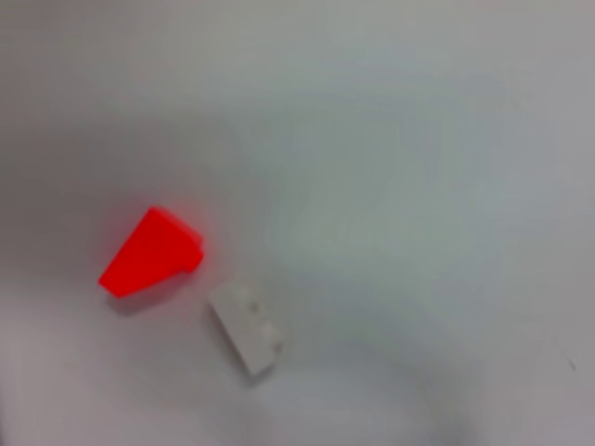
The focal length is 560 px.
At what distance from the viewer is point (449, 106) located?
19.7 cm

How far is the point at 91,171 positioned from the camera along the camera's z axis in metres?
0.21

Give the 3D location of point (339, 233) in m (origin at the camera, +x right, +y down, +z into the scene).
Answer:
(0.017, 0.003, 0.201)

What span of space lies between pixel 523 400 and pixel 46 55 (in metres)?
0.21

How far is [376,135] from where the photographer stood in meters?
0.20

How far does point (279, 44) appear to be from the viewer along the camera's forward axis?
200 mm

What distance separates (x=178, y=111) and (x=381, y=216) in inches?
3.22

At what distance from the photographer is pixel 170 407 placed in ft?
0.68

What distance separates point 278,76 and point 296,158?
30 mm

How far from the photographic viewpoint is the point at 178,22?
0.20 m

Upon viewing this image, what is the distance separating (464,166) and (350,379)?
0.09 meters

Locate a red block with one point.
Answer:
[151, 254]

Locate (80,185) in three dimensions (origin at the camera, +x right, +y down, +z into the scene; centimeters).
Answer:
(-7.7, -1.5, 20.8)

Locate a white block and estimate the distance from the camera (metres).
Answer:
[246,327], 0.191 metres

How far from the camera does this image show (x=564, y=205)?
0.638 feet

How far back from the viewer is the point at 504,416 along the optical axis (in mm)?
199
